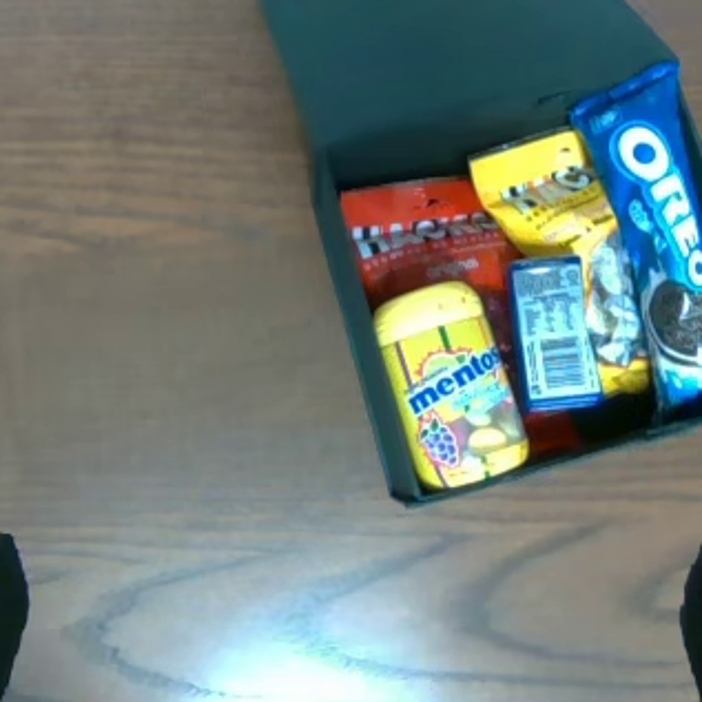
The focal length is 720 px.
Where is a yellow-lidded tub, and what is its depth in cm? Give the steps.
Pixel: (455, 395)
Edges: (422, 288), (479, 479)
Size in pixels = √((479 - 422)² + (479 - 288)²) = 199 px
Actual size ≈ 9.1 cm
Depth = focal length × actual size / size in pixels = 720 × 9.1 / 199 = 32.9 cm
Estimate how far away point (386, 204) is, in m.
0.398
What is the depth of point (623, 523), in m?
0.410
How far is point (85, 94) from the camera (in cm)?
44.1
